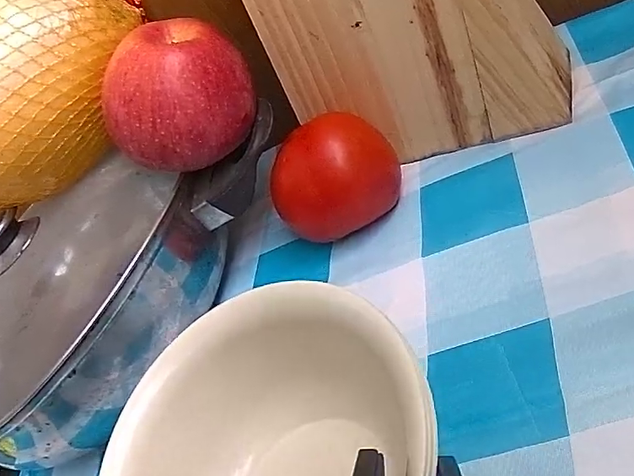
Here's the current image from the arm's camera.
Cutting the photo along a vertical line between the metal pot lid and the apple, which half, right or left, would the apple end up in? right
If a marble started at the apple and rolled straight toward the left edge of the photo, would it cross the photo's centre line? no
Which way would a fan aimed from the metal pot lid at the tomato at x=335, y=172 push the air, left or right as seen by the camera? right
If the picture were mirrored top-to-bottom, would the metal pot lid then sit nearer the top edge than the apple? yes
